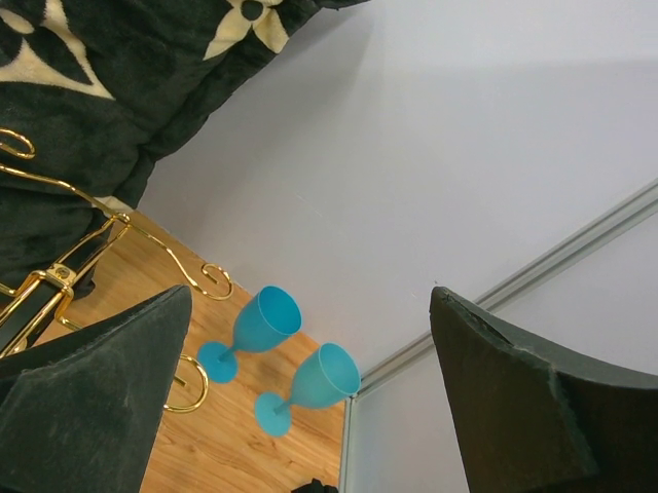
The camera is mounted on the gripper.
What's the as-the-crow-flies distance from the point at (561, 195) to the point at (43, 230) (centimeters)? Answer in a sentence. A straight line from the point at (561, 195) to the point at (43, 230) would be 73.6 cm long.
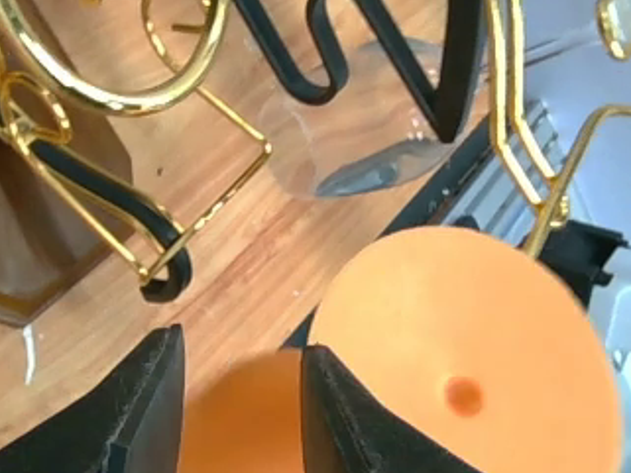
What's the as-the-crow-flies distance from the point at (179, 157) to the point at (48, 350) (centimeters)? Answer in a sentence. A straight line from the point at (179, 157) to the point at (48, 350) would be 14.9 cm long.
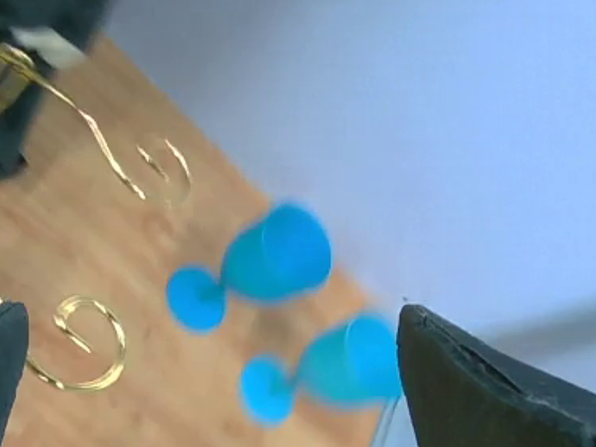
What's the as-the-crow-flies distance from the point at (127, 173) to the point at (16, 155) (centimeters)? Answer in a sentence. A straight line from the point at (127, 173) to the point at (16, 155) would be 17.0 cm long.
